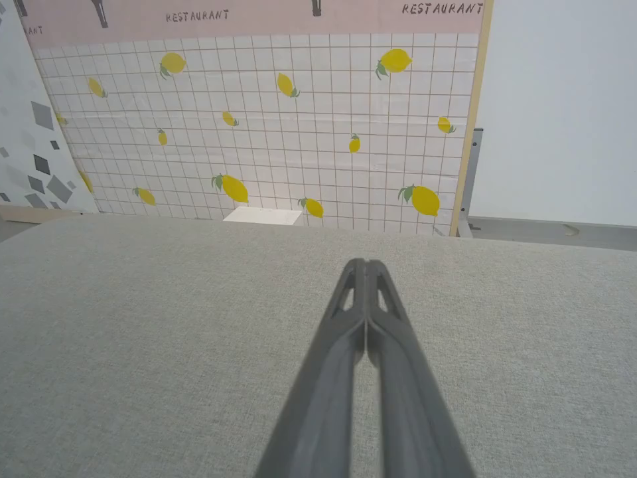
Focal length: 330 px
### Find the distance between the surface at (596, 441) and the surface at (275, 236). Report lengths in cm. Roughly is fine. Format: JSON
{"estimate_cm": 38}

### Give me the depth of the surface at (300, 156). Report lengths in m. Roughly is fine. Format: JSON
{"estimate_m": 0.94}

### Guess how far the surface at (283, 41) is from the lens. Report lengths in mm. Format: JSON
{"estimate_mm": 806}

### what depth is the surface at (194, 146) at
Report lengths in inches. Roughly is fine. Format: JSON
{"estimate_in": 40}

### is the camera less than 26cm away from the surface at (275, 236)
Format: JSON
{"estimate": false}

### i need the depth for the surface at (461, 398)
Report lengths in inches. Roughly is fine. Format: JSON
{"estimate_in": 9}

